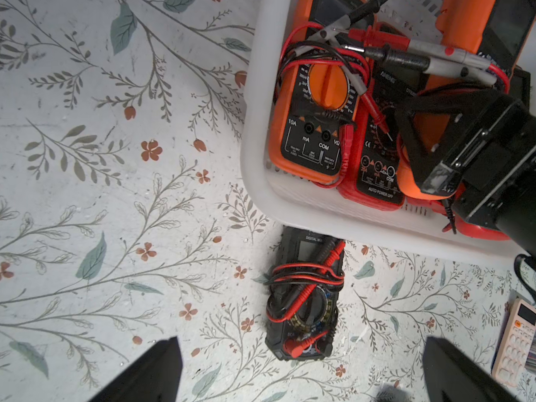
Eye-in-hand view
The gripper tips — how far from the orange multimeter at (490, 16) (millimeters)? Number only.
261
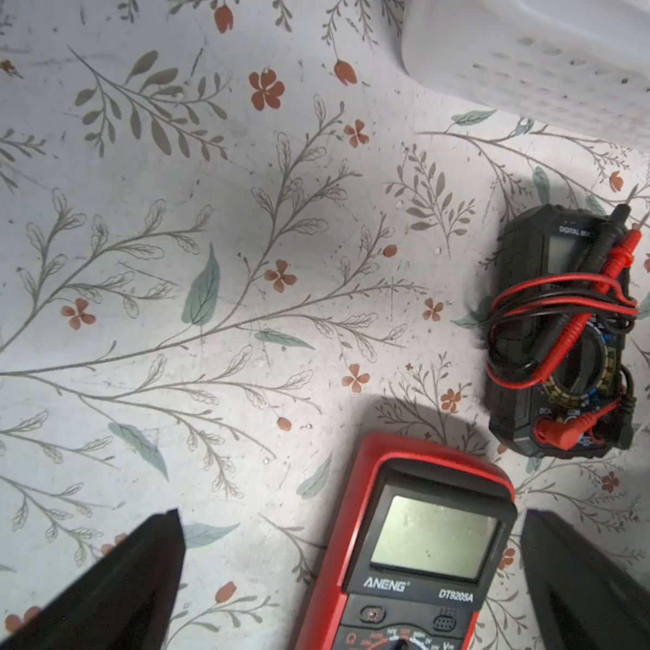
The gripper tips — how far from the Aneng multimeter at (424, 562) (millimeters)? Number only.
109
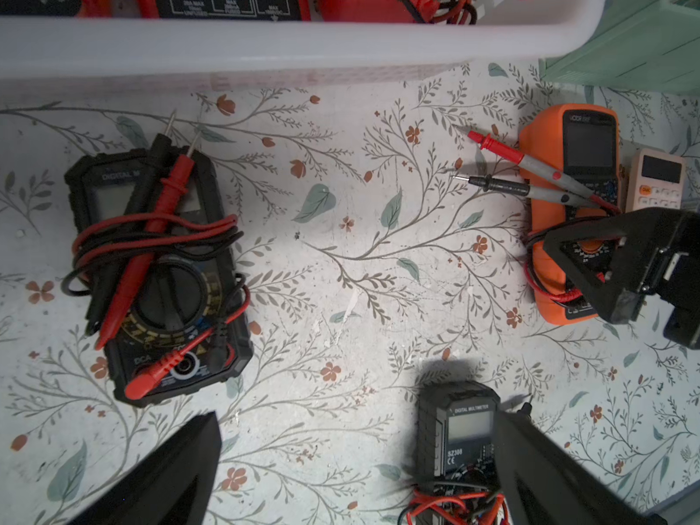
The gripper tips — how far from the basket at (251, 46) (millimeters)? Number only.
119
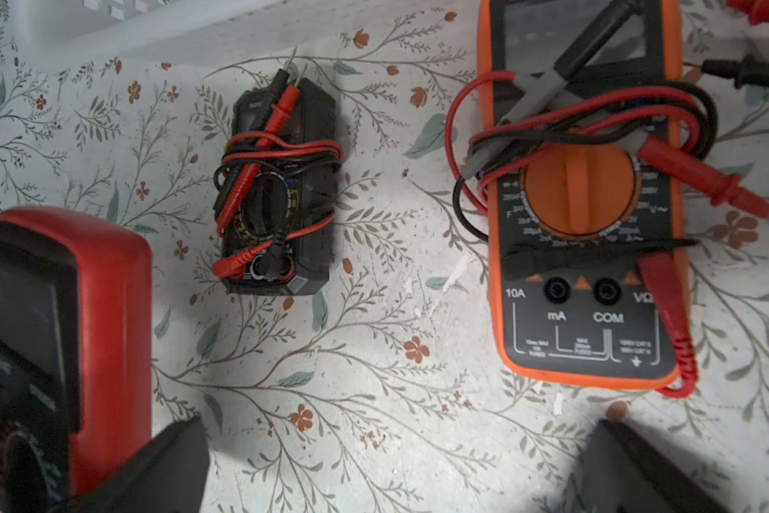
The gripper tips — how far from the orange multimeter at (581, 179) (millimeters)? Number only.
124
